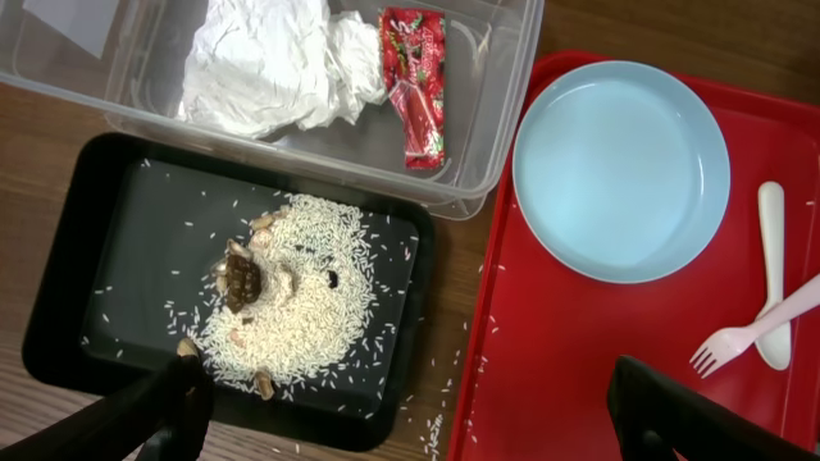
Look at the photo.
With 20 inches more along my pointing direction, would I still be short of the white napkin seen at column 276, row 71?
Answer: No
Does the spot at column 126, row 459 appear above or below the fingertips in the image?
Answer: Below
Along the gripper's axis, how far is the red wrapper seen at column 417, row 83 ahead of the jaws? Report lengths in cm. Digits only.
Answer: 28.6
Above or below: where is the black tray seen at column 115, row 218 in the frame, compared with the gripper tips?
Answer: Above
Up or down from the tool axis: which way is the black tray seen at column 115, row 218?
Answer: down
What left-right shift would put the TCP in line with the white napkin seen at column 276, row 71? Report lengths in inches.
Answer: 4.2 left
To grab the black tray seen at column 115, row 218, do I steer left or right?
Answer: left
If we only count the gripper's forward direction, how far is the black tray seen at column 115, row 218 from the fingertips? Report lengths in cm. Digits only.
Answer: 23.4
